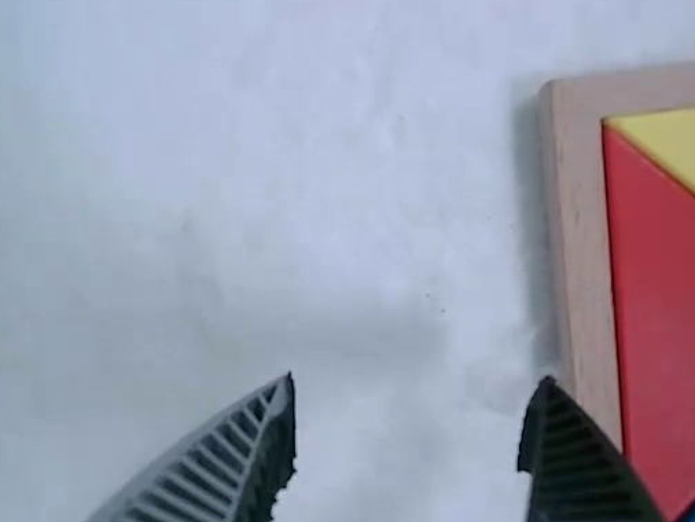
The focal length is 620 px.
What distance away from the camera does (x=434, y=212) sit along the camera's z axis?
14.0cm

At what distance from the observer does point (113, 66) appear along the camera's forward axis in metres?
0.138

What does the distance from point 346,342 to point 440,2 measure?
0.077m

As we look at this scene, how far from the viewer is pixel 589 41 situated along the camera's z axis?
0.137m

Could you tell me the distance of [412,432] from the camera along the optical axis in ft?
0.475

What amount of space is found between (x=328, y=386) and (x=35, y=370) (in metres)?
0.071

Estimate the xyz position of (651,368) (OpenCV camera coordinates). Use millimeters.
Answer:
(64, 23, 135)

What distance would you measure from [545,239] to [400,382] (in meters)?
0.045

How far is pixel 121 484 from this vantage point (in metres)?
0.148

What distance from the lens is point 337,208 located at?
140mm

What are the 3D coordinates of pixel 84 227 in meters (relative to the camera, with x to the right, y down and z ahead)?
(-0.061, -0.008, 0.142)

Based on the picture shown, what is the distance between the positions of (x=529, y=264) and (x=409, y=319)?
0.095 feet

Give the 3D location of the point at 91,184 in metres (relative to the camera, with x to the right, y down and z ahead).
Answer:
(-0.059, -0.017, 0.141)

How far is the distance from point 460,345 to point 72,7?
4.50 inches

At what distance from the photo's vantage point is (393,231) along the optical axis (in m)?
0.141

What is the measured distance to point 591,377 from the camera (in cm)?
13.5

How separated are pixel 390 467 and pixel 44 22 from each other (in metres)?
0.127

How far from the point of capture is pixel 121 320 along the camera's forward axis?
144 millimetres
